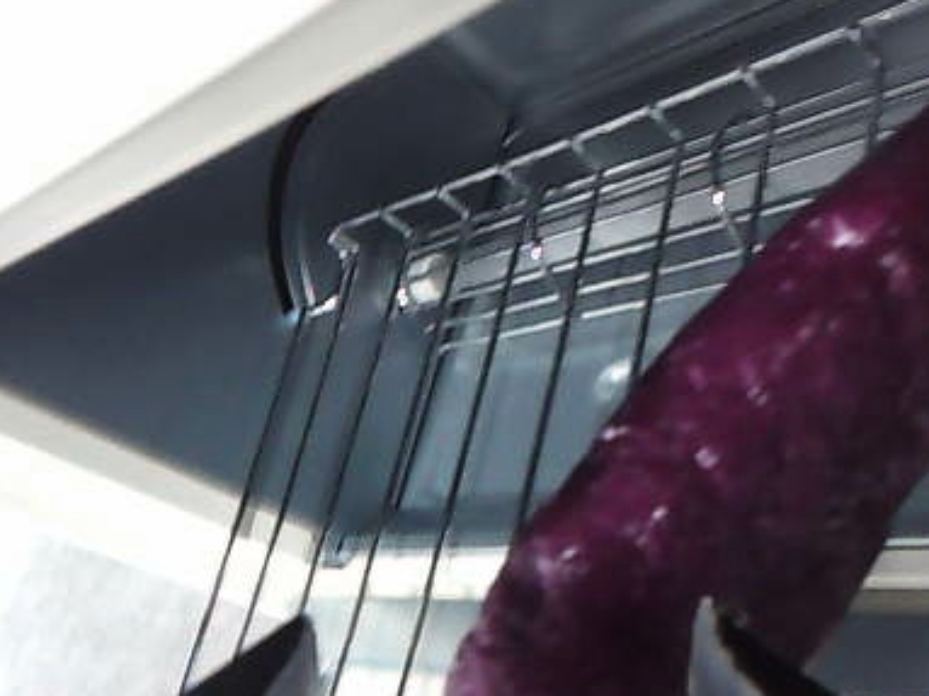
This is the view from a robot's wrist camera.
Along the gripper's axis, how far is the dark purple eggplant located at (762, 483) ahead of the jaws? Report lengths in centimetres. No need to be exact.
1 centimetre.
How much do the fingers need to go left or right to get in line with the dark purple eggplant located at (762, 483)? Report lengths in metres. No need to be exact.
0.03 metres right.
